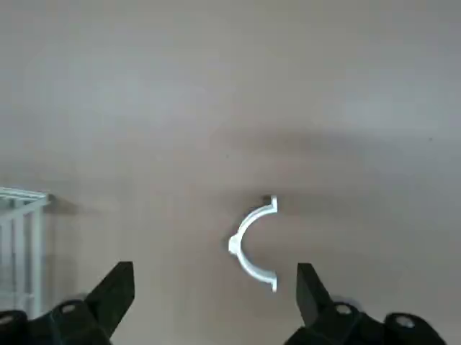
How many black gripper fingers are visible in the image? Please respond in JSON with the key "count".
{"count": 2}
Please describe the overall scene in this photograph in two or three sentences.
A white, curved, C-shaped object rests on a plain, greyish-beige surface. Two black gripper fingers with visible fasteners enter from the lower left and lower right corners. A white, slatted structure resembling a rack or basket is partly visible at the left edge.
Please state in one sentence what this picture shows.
The picture shows a white, crescent-like object on a plain surface, viewed from above a black two-fingered gripper, with part of a white slatted structure at the left.
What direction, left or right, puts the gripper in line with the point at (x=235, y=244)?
Right
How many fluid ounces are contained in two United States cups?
Two United States cups contain 16 United States fluid ounces.
